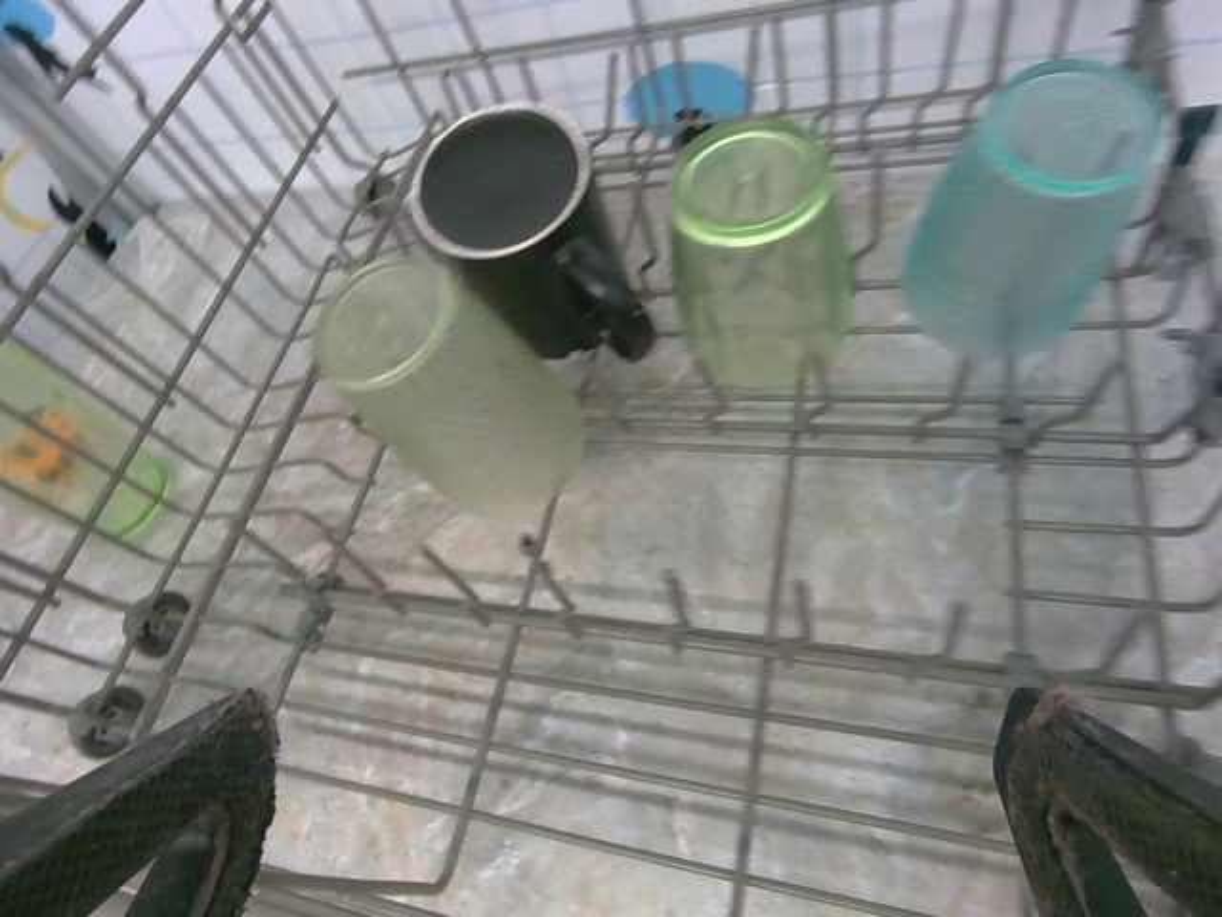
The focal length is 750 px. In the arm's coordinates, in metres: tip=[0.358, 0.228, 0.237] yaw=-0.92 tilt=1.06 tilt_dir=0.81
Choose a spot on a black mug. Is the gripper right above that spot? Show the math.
Black mug: pixel (503, 199)
Where the gripper would land: (798, 874)
Error right in the picture ~ -0.082 m
Error up in the picture ~ 0.244 m
Picture right, in the arm's axes = (cos(yaw), sin(yaw)) = (cos(-0.92), sin(-0.92)) = (0.606, -0.796)
Picture up, in the arm's axes = (-sin(yaw), cos(yaw)) = (0.796, 0.606)
Move = error right * picture right + error up * picture up = -0.082 * (0.606, -0.796) + 0.244 * (0.796, 0.606) = (0.145, 0.213) m
New position = tip + move = (0.358, 0.228) + (0.145, 0.213) = (0.503, 0.441) m
Length of the move = sqrt(0.145**2 + 0.213**2) = 0.258 m
Lined up (within 0.02 m)? 0.258 >= 0.02, so no
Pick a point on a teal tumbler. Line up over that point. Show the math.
Teal tumbler: pixel (1016, 239)
Where the gripper would land: (798, 874)
Error right in the picture ~ 0.108 m
Error up in the picture ~ 0.185 m
Picture right, in the arm's axes = (cos(yaw), sin(yaw)) = (cos(-0.92), sin(-0.92)) = (0.606, -0.796)
Picture up, in the arm's axes = (-sin(yaw), cos(yaw)) = (0.796, 0.606)
Move = error right * picture right + error up * picture up = 0.108 * (0.606, -0.796) + 0.185 * (0.796, 0.606) = (0.213, 0.026) m
New position = tip + move = (0.358, 0.228) + (0.213, 0.026) = (0.571, 0.254) m
Length of the move = sqrt(0.213**2 + 0.026**2) = 0.215 m
Already lined up (within 0.02 m)? 0.215 >= 0.02, so no
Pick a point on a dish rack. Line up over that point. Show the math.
Dish rack: pixel (711, 688)
Where the gripper would land: (798, 874)
Error right in the picture ~ -0.029 m
Error up in the picture ~ 0.071 m
Picture right, in the arm's axes = (cos(yaw), sin(yaw)) = (cos(-0.92), sin(-0.92)) = (0.606, -0.796)
Picture up, in the arm's axes = (-sin(yaw), cos(yaw)) = (0.796, 0.606)
Move = error right * picture right + error up * picture up = -0.029 * (0.606, -0.796) + 0.071 * (0.796, 0.606) = (0.039, 0.066) m
New position = tip + move = (0.358, 0.228) + (0.039, 0.066) = (0.397, 0.294) m
Length of the move = sqrt(0.039**2 + 0.066**2) = 0.077 m
Already lined up (within 0.02 m)? 0.077 >= 0.02, so no
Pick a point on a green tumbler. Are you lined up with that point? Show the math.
Green tumbler: pixel (757, 224)
Where the gripper would land: (798, 874)
Error right in the picture ~ 0.021 m (as if seen from straight overhead; perspective puts the point's pixel left of the landing spot)
Error up in the picture ~ 0.204 m
Picture right, in the arm's axes = (cos(yaw), sin(yaw)) = (cos(-0.92), sin(-0.92)) = (0.606, -0.796)
Picture up, in the arm's axes = (-sin(yaw), cos(yaw)) = (0.796, 0.606)
Move = error right * picture right + error up * picture up = 0.021 * (0.606, -0.796) + 0.204 * (0.796, 0.606) = (0.175, 0.107) m
New position = tip + move = (0.358, 0.228) + (0.175, 0.107) = (0.533, 0.335) m
Length of the move = sqrt(0.175**2 + 0.107**2) = 0.205 m
Lined up (within 0.02 m)? 0.205 >= 0.02, so no
